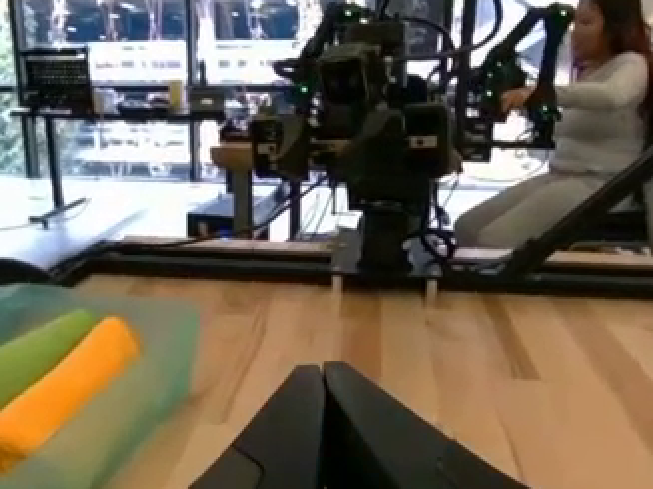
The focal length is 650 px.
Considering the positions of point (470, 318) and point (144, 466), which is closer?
point (144, 466)

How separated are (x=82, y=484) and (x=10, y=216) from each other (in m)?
3.773

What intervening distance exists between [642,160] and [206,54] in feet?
11.364

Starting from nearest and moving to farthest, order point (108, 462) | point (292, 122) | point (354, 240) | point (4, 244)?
1. point (108, 462)
2. point (292, 122)
3. point (354, 240)
4. point (4, 244)

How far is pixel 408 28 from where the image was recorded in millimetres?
700

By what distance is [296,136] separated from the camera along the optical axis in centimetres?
59.6

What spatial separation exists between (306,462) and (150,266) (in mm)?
742

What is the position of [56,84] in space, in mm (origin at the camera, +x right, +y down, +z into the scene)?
(-1567, -928, 3649)

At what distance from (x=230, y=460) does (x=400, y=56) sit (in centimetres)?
61.0

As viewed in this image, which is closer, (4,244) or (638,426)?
(638,426)

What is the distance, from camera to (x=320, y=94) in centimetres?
61.5

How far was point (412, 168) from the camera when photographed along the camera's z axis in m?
0.593

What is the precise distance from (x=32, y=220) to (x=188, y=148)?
1.010 meters

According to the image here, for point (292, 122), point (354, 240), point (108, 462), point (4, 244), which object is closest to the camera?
point (108, 462)

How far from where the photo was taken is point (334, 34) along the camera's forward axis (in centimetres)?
66.3

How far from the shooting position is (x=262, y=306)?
685 mm

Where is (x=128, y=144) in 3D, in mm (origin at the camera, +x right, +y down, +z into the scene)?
(-1229, -617, 3930)

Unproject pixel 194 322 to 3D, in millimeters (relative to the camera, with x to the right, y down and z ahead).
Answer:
(-104, 61, 495)

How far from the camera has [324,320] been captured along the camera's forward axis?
25.75 inches

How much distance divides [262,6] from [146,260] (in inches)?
130.12

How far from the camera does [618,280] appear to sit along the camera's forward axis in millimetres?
754

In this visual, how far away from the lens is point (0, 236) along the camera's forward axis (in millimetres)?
3422
